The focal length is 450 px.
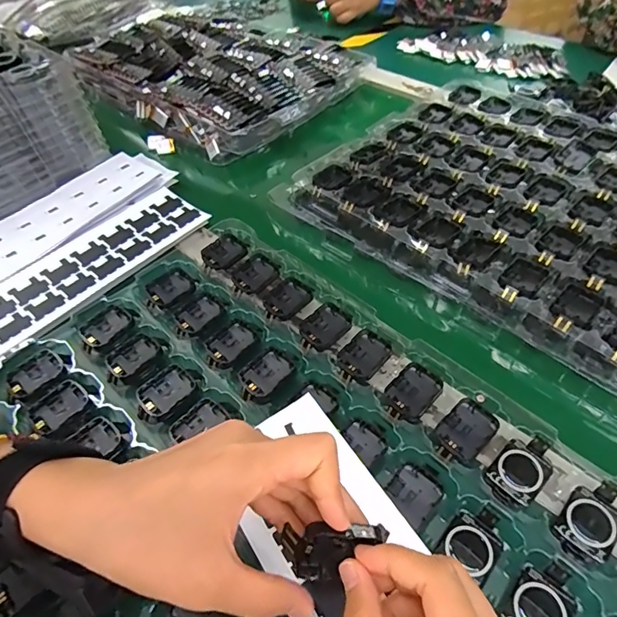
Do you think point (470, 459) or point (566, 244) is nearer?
point (470, 459)

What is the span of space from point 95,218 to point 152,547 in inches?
16.22

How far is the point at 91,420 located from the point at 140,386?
0.134 ft

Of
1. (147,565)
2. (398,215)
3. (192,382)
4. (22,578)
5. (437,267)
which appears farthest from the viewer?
(398,215)

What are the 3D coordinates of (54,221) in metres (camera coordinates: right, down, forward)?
(-0.279, -0.096, 0.506)

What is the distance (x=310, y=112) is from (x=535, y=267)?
1.314 feet

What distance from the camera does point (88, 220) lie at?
19.82 inches

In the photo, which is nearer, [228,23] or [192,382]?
[192,382]

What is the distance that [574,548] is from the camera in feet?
0.874

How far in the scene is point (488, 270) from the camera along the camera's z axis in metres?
0.393

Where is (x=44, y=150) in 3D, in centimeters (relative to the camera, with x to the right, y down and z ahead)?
(-29.6, -17.7, 51.9)

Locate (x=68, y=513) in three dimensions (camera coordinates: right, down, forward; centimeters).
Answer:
(-10.3, 8.8, 19.4)

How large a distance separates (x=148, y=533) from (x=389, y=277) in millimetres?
331

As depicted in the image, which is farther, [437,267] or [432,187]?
[432,187]

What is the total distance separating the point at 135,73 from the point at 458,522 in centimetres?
73.2

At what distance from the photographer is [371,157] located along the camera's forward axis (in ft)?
1.731

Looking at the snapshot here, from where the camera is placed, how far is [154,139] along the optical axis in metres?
0.634

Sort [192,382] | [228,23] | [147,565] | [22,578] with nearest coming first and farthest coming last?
[147,565] → [22,578] → [192,382] → [228,23]

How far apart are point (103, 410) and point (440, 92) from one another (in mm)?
578

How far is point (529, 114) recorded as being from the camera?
0.569 m

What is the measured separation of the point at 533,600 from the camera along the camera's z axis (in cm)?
24.9

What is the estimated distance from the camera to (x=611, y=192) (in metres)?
0.461

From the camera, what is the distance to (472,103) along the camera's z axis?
1.960 feet
